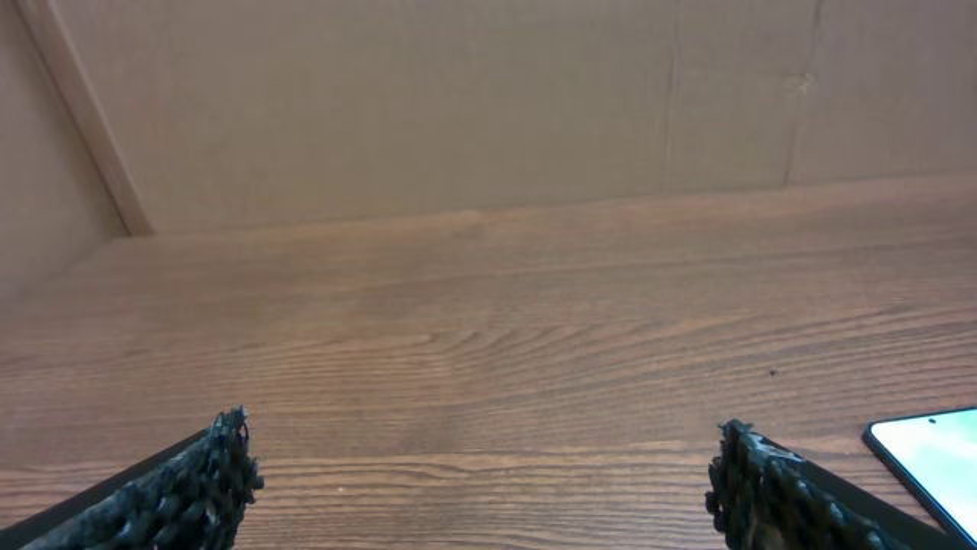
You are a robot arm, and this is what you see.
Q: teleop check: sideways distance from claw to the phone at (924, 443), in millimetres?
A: It's 233 mm to the right.
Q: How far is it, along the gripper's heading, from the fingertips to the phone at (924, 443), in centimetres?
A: Approx. 12.6 cm.
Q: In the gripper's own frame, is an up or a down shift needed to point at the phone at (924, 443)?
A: You'd move down.
